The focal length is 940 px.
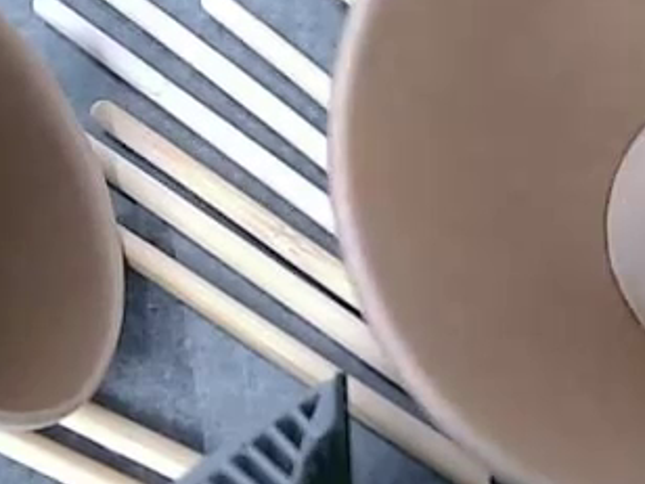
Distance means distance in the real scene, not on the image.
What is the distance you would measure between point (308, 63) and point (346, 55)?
10.1 centimetres

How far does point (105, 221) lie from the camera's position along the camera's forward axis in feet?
0.597

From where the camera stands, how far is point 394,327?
93 mm

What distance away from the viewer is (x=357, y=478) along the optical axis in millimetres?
162

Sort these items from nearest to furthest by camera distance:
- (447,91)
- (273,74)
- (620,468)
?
(620,468) → (447,91) → (273,74)

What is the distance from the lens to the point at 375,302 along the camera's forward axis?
9.3cm

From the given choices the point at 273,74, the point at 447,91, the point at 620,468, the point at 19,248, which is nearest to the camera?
the point at 620,468

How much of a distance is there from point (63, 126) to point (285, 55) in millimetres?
47

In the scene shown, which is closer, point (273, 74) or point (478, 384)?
point (478, 384)

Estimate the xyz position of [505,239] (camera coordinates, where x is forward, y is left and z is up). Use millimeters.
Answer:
(127, -25, 0)

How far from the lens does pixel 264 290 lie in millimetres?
180

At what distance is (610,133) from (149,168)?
94 millimetres

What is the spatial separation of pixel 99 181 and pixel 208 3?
50mm

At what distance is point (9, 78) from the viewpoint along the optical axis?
0.564 feet

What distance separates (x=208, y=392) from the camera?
175mm

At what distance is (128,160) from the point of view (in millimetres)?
199

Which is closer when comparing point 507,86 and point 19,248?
point 507,86

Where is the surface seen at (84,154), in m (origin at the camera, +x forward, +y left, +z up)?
(0.182, 0.044, 0.016)

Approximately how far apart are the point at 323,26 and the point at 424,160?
101mm

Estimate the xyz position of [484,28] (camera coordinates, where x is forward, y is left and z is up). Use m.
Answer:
(0.113, -0.020, 0.026)

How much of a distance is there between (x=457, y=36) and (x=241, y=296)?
0.085 m

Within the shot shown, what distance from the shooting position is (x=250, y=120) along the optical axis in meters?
0.197
